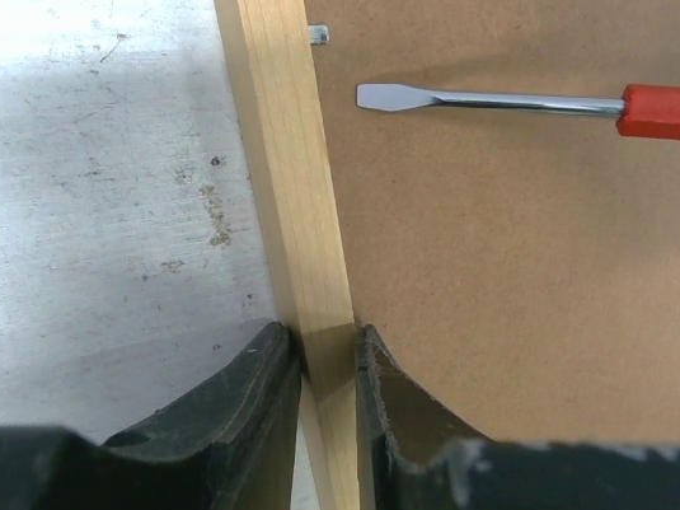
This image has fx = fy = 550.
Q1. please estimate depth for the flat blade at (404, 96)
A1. ~14.8 centimetres

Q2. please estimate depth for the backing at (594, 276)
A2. ~20.1 centimetres

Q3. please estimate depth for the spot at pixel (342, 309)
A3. ~14.4 centimetres

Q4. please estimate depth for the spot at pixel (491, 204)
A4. ~17.1 centimetres

